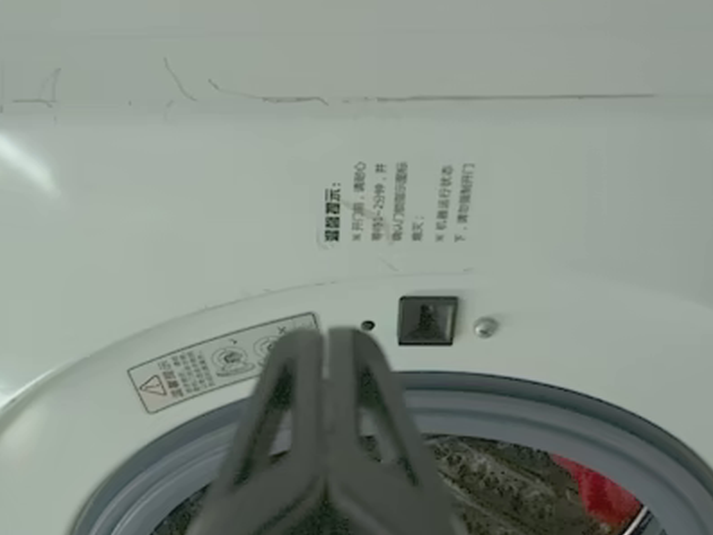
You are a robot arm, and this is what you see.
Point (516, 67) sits 28.6 centimeters from the camera.
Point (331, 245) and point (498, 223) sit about 5.5 centimeters from each other.
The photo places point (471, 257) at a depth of 29.8 centimeters.
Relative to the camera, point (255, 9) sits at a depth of 32.6 centimeters.
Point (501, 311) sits 33.7 centimeters from the camera.
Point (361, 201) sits 28.4 centimeters from the camera.
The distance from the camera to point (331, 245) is 29.4 centimeters.
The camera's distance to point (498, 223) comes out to 29.1 centimeters.
